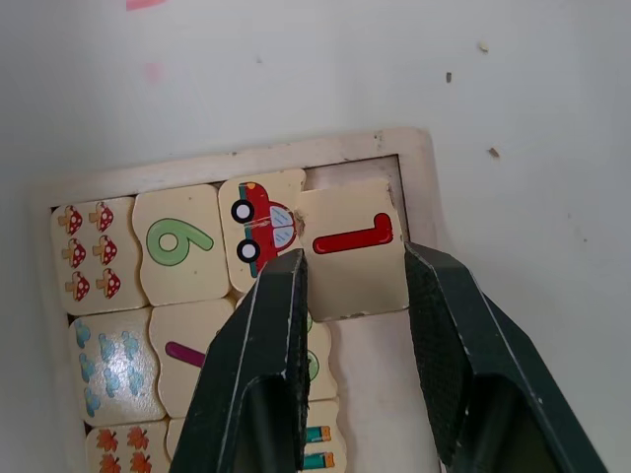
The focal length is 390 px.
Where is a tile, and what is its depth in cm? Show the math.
Position in the image: (175, 221)
Endpoints: (172, 189), (187, 301)
Size in the image = √((187 − 172)² + (301 − 189)²) = 113 px
Physical size ≈ 3.5 cm
Distance = focal length × physical size ÷ size in the image = 390 × 3.5 ÷ 113 = 12.1 cm
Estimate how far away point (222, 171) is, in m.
0.120
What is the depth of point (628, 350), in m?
0.114
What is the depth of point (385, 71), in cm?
11.7
